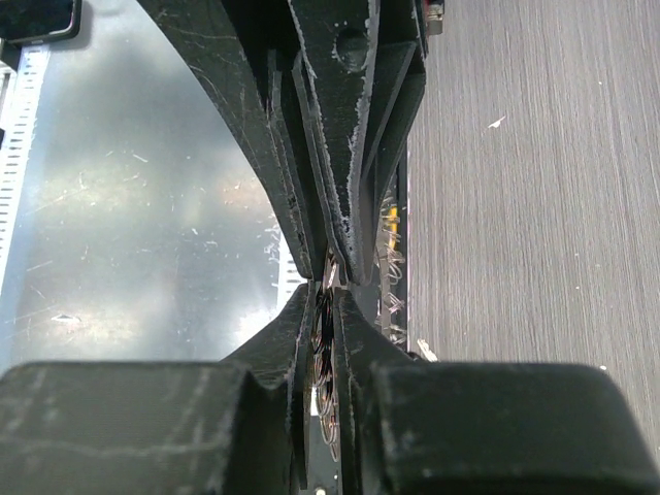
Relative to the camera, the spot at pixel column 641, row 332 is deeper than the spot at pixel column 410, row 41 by 27.0 cm.
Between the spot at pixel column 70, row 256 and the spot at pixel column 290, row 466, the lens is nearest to the spot at pixel column 290, row 466.
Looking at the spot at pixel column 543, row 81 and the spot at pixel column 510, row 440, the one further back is the spot at pixel column 543, row 81.
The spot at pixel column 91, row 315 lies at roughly 45.3 cm from the camera.
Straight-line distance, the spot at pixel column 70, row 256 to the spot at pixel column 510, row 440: 54.5 cm.
